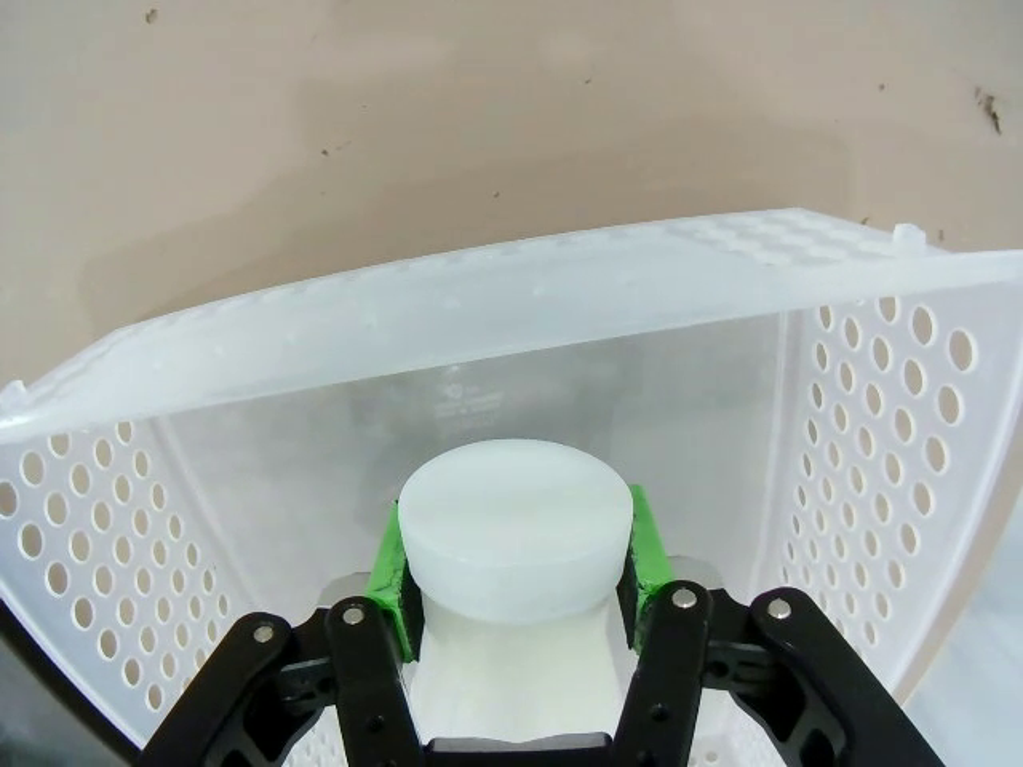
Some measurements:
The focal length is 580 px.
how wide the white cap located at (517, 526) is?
4.9 cm
